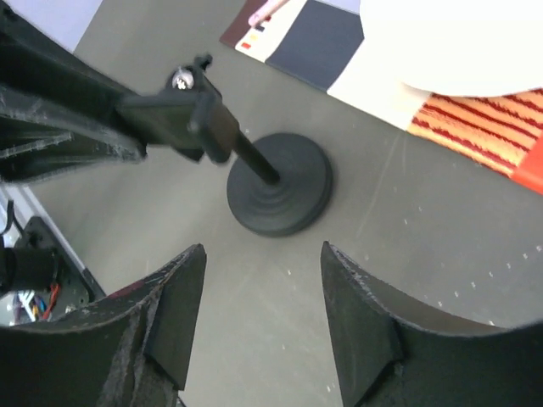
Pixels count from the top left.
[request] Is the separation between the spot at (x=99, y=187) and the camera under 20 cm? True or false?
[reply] False
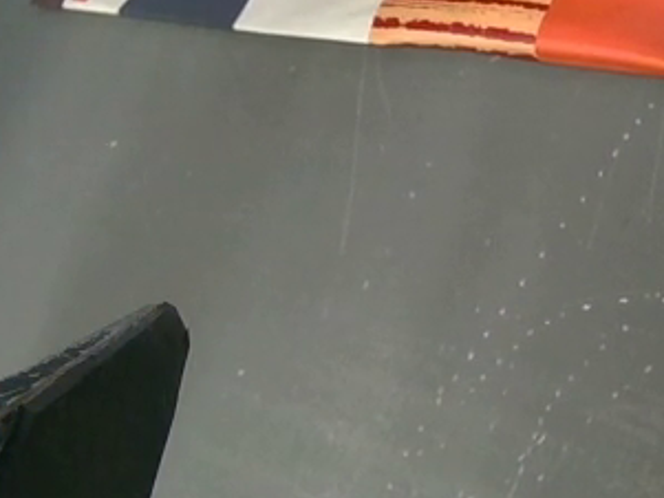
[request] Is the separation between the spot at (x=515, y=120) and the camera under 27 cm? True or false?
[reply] False
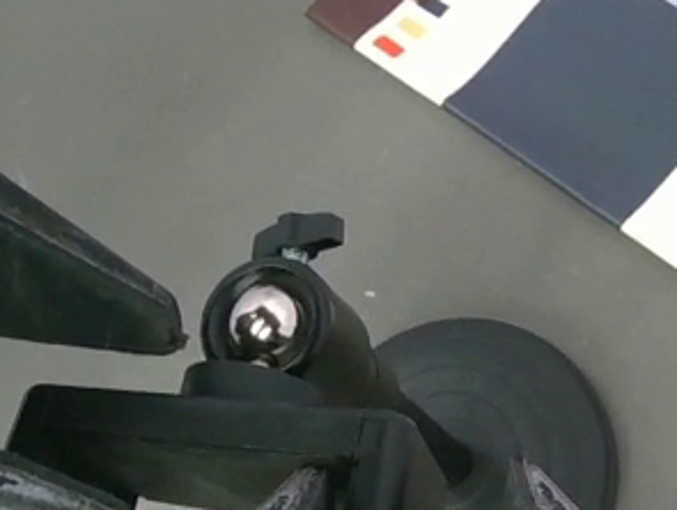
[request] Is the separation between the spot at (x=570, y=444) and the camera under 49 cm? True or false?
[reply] True
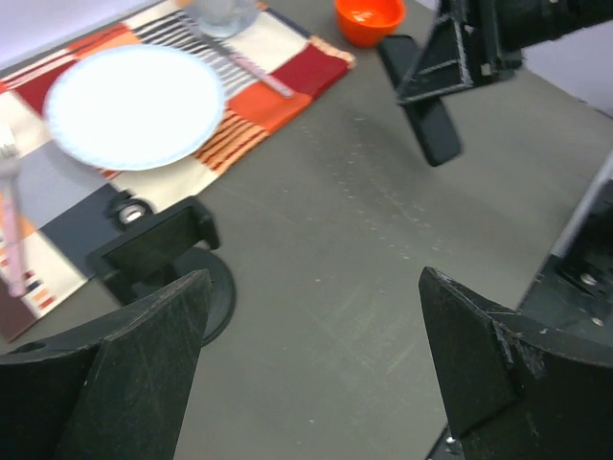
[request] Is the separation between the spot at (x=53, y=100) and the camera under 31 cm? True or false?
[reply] False
